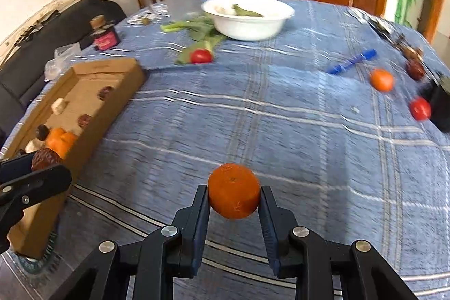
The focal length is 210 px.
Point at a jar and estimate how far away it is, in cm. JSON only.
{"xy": [105, 36], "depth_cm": 38.4}
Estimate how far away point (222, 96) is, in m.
0.245
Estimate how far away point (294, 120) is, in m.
0.212
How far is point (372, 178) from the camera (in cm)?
15.9
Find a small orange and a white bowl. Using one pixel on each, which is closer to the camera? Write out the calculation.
Small orange: pixel (234, 191), depth ≈ 10.7 cm
White bowl: pixel (249, 17), depth ≈ 26.5 cm
Depths: 10.7 < 26.5
Answer: small orange
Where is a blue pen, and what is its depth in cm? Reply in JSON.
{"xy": [351, 61], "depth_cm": 26.2}
